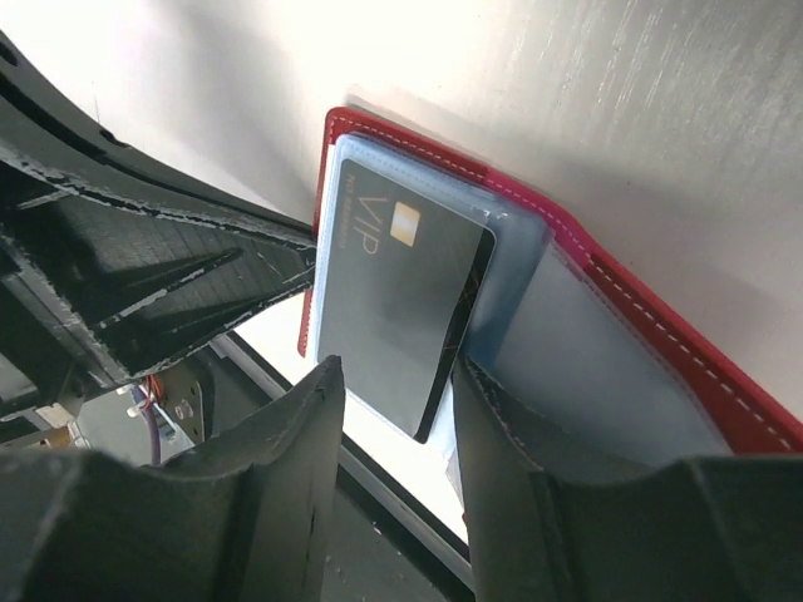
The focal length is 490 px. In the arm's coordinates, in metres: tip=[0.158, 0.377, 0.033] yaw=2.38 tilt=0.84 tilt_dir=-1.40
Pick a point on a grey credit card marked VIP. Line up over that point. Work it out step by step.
Grey credit card marked VIP: at (400, 305)
Spot straight below the gripper: (417, 348)
Gap right in the image ≈ -0.006 m
Gap up in the image ≈ 0.014 m
Image right, in the arm's axes = (cos(yaw), sin(yaw)) = (cos(2.38), sin(2.38)) = (-0.724, 0.690)
Image up, in the arm's axes = (-sin(yaw), cos(yaw)) = (-0.690, -0.724)
Move = gap right * image right + gap up * image up = -0.006 * (-0.724, 0.690) + 0.014 * (-0.690, -0.724) = (-0.005, -0.014) m
Target = tip + move = (0.158, 0.377) + (-0.005, -0.014) = (0.153, 0.363) m
Length of the move = sqrt((-0.005)^2 + (-0.014)^2) = 0.015 m
Lined up already (within 0.02 m)? 0.015 < 0.02, so yes
